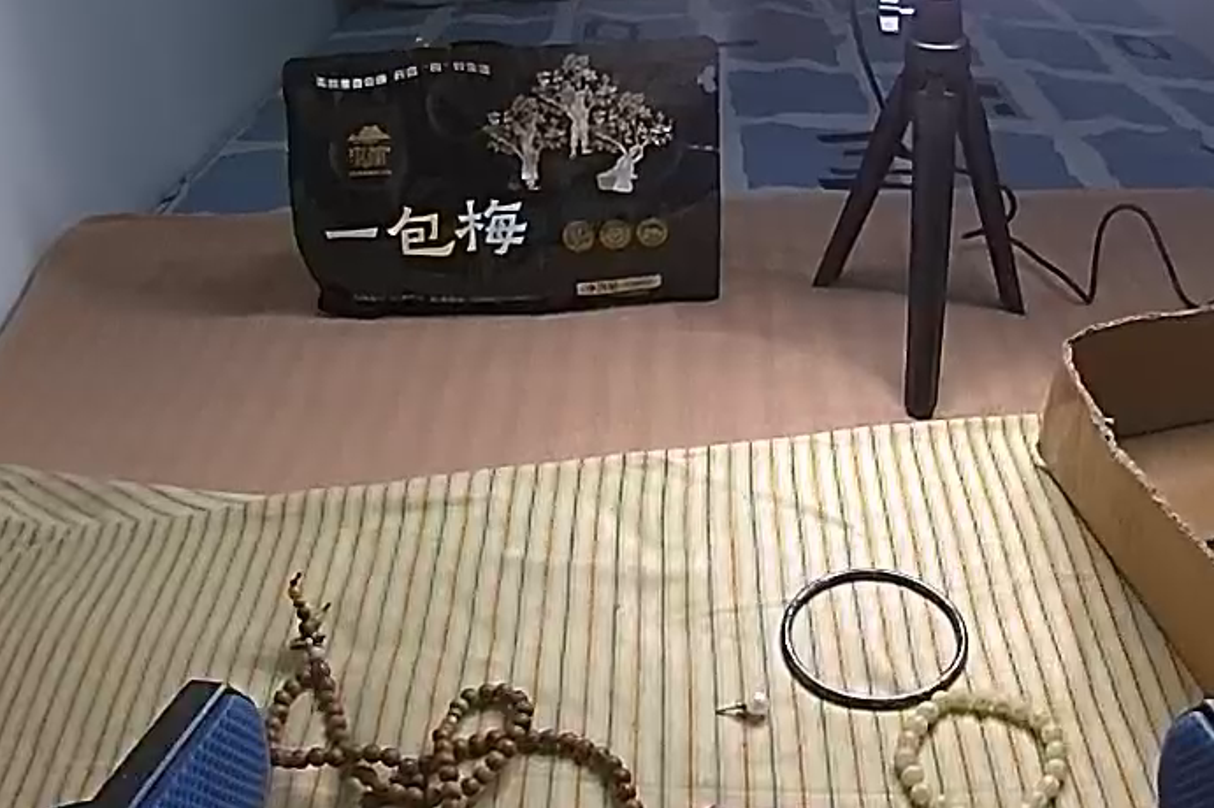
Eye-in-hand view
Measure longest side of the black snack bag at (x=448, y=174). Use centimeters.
Looks like 23.1cm.
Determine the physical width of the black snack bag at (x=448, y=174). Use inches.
It measures about 5.7in.
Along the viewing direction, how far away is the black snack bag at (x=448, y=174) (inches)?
I'd say 21.8in.
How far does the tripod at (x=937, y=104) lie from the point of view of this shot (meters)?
0.488m.
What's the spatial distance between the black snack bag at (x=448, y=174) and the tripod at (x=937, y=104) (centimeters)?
Close to 25.3cm.
